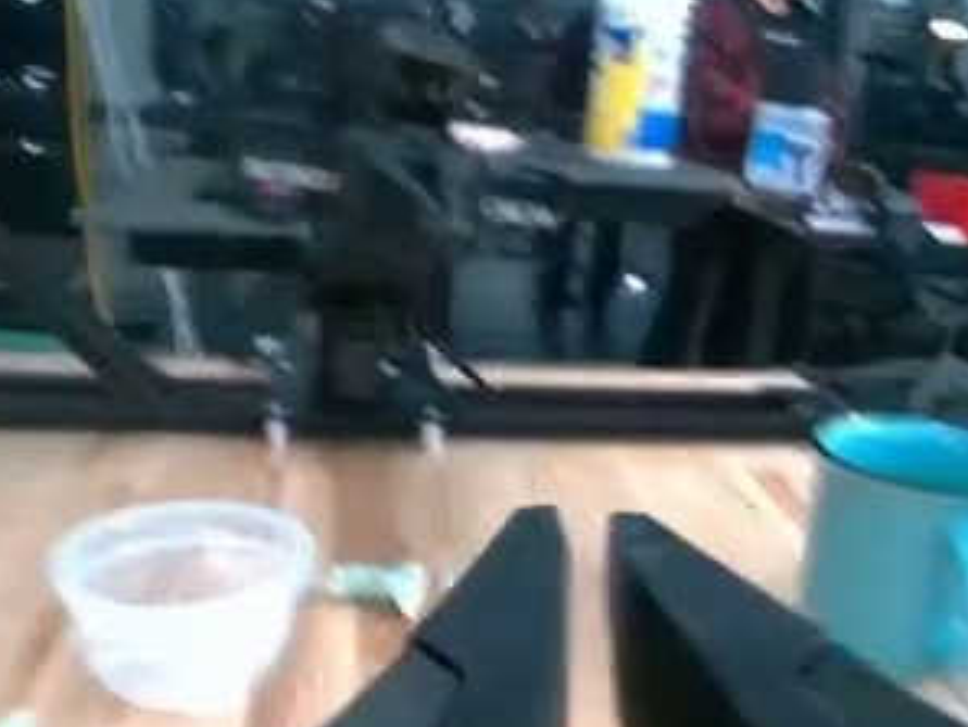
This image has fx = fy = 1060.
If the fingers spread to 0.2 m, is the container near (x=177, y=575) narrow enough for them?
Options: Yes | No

Yes

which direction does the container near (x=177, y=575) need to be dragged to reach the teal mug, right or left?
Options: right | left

right

